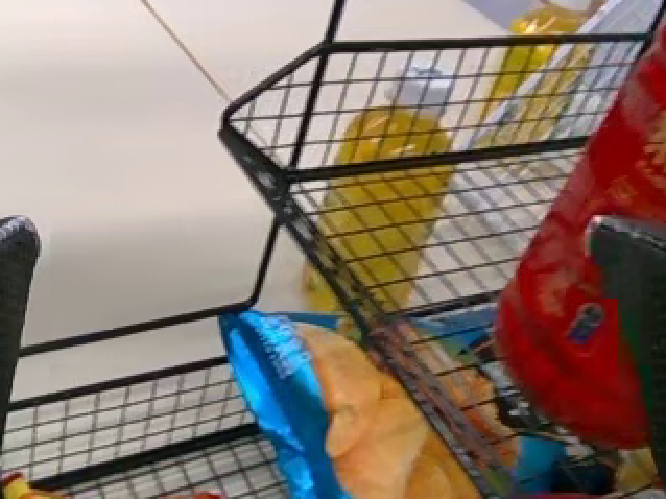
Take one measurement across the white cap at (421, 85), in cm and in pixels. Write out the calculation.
Actual span ~ 2.6 cm
Edges: (398, 84), (452, 87)
Span in pixels = sqrt((452 - 398)**2 + (87 - 84)**2) = 54 px
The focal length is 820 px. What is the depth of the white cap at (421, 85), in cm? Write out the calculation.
Distance = focal length * actual span / span in pixels = 820 * 2.6 / 54 = 39.5 cm
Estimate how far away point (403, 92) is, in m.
0.395
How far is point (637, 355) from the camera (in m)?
0.094
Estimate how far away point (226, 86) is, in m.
0.650
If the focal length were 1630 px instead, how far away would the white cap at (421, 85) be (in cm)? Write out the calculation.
Distance = focal length * actual span / span in pixels = 1630 * 2.6 / 54 = 78.5 cm
